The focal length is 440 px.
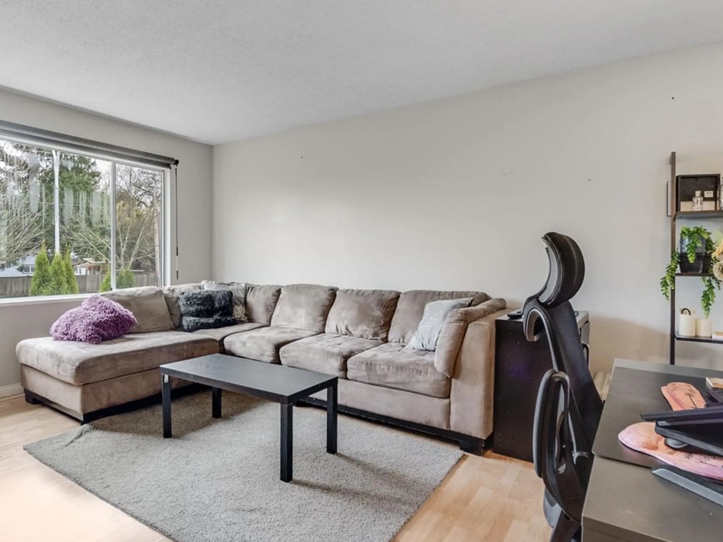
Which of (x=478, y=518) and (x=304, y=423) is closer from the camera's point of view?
(x=478, y=518)

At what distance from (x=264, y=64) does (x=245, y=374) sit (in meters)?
2.09

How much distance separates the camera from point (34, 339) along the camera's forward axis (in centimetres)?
314

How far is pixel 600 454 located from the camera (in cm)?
101

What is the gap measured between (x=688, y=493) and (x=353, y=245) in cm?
358

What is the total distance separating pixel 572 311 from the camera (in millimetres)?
1476

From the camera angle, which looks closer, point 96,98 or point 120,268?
point 96,98

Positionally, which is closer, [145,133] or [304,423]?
[304,423]

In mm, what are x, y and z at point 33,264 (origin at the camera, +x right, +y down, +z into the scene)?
(-2872, -52, 3461)

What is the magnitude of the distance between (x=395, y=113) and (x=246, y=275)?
2.38 m

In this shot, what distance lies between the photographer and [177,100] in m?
3.58

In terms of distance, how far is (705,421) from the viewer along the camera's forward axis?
999mm

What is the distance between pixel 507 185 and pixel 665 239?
41.0 inches

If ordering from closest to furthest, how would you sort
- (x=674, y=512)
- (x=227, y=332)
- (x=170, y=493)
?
(x=674, y=512) → (x=170, y=493) → (x=227, y=332)

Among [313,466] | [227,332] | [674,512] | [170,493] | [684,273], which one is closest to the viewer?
[674,512]

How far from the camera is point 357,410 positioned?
309cm

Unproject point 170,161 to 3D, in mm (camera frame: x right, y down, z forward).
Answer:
(-2111, -1195, 4563)

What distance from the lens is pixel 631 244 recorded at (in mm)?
3265

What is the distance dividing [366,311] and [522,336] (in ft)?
4.75

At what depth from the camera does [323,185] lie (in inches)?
176

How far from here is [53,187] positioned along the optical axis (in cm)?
359

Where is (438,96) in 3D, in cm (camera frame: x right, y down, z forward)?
(59, -144, 382)

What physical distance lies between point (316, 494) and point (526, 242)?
7.96 ft
